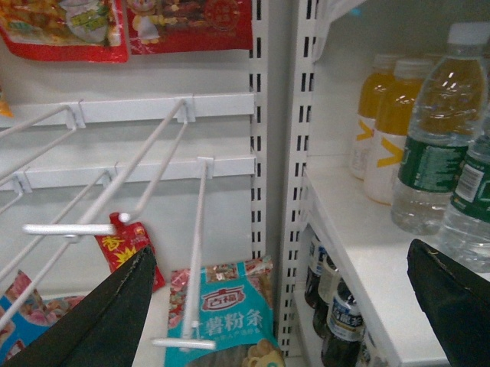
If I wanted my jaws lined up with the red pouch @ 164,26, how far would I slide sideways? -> Left by 11.0 cm
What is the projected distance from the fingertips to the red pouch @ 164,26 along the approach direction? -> 33.8 cm
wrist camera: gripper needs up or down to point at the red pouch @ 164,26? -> Up
